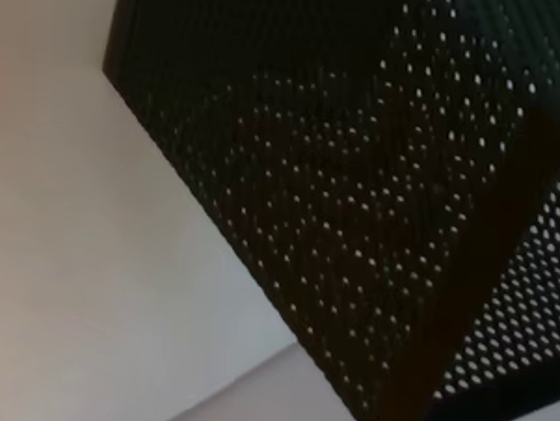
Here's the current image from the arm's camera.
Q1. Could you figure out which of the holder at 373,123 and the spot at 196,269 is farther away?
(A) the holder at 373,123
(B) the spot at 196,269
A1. B

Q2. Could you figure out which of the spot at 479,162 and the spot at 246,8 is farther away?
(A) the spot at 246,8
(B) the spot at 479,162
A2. A

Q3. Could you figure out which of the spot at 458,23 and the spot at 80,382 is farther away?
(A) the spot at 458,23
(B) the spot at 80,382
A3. B

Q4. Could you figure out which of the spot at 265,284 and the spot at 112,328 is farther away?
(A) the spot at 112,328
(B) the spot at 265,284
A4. A

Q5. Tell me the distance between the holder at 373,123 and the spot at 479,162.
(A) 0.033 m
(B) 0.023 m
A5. B

